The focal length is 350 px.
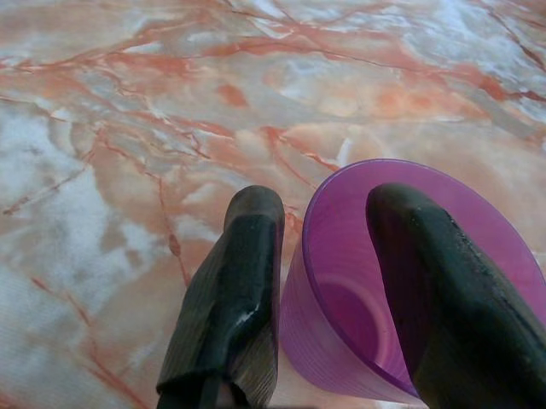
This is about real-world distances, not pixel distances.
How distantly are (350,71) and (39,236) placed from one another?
262mm

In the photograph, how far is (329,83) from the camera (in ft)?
0.929

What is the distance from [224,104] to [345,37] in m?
0.170

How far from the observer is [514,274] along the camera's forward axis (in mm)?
106

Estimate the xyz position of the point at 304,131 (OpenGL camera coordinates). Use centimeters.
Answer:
(2.3, 4.9, -24.1)

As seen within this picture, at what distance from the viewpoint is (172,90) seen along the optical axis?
240 mm

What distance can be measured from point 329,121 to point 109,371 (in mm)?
203

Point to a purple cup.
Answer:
(340, 290)

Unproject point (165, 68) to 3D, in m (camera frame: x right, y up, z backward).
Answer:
(-0.079, 0.098, -0.253)

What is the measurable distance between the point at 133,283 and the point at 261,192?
9.3 cm

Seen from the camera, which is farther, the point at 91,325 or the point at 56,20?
the point at 56,20

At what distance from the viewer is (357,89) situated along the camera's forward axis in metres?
0.286

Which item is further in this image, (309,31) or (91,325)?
(309,31)

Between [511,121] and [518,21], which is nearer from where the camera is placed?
[511,121]

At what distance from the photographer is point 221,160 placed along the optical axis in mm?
210

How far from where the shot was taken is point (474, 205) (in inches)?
4.83

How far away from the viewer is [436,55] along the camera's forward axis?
1.161 feet

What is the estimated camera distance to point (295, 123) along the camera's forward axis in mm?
245
